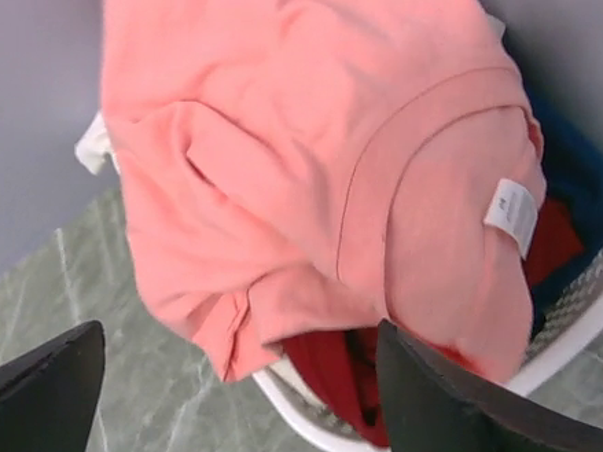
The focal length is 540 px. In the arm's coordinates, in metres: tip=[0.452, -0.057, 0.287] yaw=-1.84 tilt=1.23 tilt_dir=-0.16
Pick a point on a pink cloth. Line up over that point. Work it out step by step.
Pink cloth: pixel (317, 107)
Spot straight below the gripper: (336, 392)
Gap right in the picture ≈ 0.010 m, after correcting for the viewing angle (in raw pixels, the point is left of the landing spot)
Gap up in the picture ≈ 0.124 m
Picture right, in the arm's axes = (cos(yaw), sin(yaw)) = (cos(-1.84), sin(-1.84)) = (-0.266, -0.964)
Picture up, in the arm's axes = (-sin(yaw), cos(yaw)) = (0.964, -0.266)
Move = gap right × picture right + gap up × picture up = 0.010 × (-0.266, -0.964) + 0.124 × (0.964, -0.266) = (0.117, -0.043) m
New position = tip + move = (0.452, -0.057) + (0.117, -0.043) = (0.569, -0.100) m
Distance to move = √(0.117² + (-0.043)²) = 0.125 m
Lined up already (within 0.02 m)? 0.125 ≥ 0.02, so no
